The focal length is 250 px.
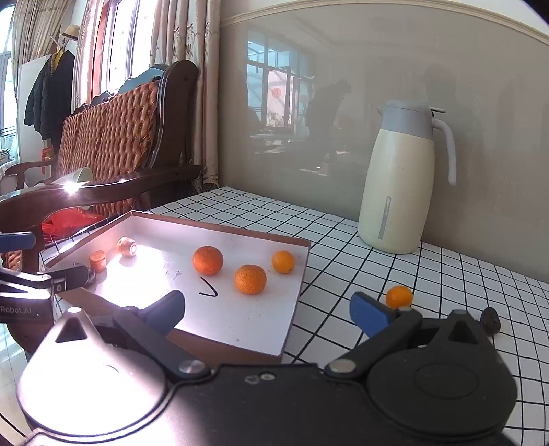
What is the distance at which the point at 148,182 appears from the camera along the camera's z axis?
61.2cm

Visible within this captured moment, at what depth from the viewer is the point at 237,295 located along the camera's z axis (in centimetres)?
31.9

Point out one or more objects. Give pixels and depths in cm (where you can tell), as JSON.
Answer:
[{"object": "brown cushion", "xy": [110, 137], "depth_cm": 81.8}, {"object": "brown-rimmed white tray", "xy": [292, 295]}, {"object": "dark date", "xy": [491, 321]}, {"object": "cream thermos jug", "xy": [400, 178], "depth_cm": 38.7}]

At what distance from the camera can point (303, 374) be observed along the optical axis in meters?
0.055

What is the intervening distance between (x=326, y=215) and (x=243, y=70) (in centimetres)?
49.1

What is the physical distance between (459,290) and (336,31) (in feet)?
2.029

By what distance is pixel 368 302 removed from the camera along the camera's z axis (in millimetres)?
112

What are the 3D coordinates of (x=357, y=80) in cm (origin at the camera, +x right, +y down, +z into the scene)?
(20.3, -35.2, 48.8)

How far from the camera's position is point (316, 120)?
0.582 metres

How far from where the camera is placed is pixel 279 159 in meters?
0.681

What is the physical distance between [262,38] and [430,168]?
22.44 inches

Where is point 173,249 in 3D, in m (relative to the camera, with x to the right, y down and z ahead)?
(-0.160, 0.028, 0.405)

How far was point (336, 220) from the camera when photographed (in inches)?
22.45

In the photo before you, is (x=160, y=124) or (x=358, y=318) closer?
(x=358, y=318)

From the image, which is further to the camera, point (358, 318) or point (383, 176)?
point (383, 176)

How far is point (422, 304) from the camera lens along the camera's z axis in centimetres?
30.8

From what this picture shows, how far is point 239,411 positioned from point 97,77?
7.575 ft
